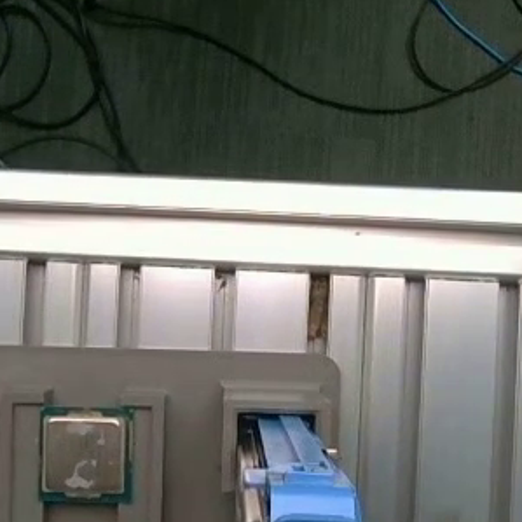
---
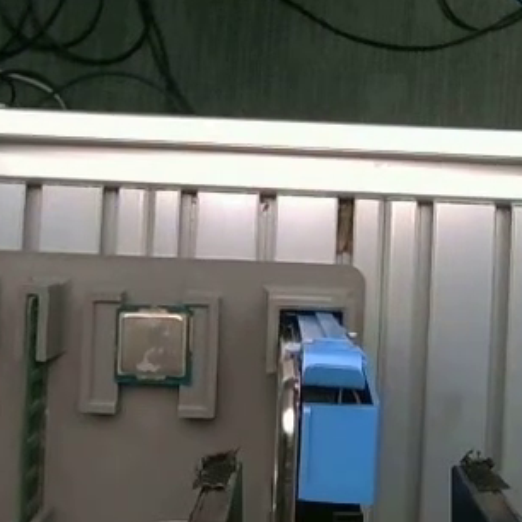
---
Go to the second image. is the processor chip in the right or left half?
Left
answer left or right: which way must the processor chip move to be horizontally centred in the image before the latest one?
Right
